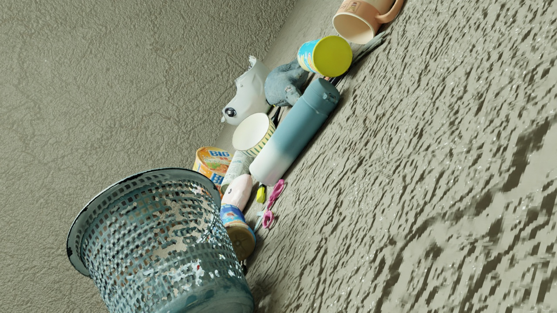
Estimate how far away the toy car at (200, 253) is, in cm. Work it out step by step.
Edges: (201, 237), (198, 269)
Real size across the view ≈ 8.2 cm
Size in the image = √((201 - 198)² + (269 - 237)²) = 32 px
Focal length ≈ 400 px
Distance from the camera = focal length × real size / size in the image = 400 × 8.2 / 32 = 102.5 cm
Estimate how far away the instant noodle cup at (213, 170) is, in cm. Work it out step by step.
Edges: (232, 154), (220, 196)
Real size across the view ≈ 12.6 cm
Size in the image = √((232 - 220)² + (196 - 154)²) = 44 px
Distance from the camera = focal length × real size / size in the image = 400 × 12.6 / 44 = 114.5 cm
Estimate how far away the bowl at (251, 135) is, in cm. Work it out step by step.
Edges: (266, 114), (239, 151)
Real size across the view ≈ 11.6 cm
Size in the image = √((266 - 239)² + (151 - 114)²) = 46 px
Distance from the camera = focal length × real size / size in the image = 400 × 11.6 / 46 = 100.9 cm
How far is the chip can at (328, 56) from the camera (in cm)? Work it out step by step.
Edges: (297, 56), (352, 56)
Real size across the view ≈ 11.1 cm
Size in the image = 352 - 297 = 55 px
Distance from the camera = focal length × real size / size in the image = 400 × 11.1 / 55 = 80.7 cm
